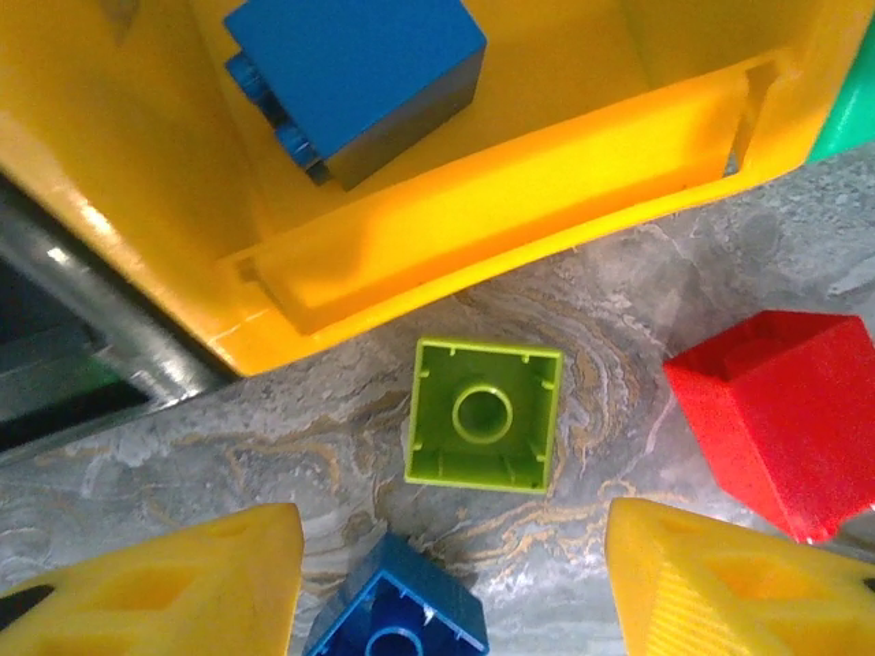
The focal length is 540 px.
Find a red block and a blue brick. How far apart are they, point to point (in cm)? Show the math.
Red block: at (779, 417), depth ≈ 10.9 cm
Blue brick: at (358, 71), depth ≈ 9.8 cm
Offset across the image ≈ 10.7 cm
Depth offset = 10.9 − 9.8 = 1.1 cm
Total distance = √(offset across the image² + depth offset²) = √(10.7² + 1.1²) = 10.8 cm
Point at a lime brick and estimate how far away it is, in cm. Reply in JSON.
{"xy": [486, 414], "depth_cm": 12.6}
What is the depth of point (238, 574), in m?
0.068
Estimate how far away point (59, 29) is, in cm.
6.6
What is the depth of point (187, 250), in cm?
8.0
